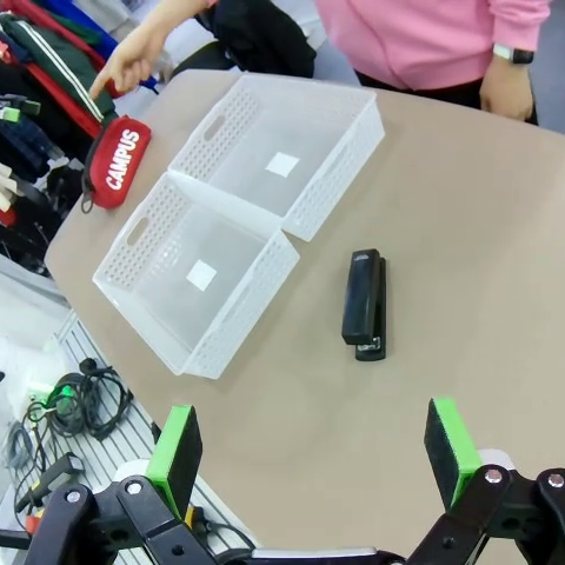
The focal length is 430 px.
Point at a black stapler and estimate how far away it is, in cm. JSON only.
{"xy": [365, 304], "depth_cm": 42.2}
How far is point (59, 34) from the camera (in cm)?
141.2
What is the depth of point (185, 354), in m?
0.544
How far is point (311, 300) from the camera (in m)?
0.516
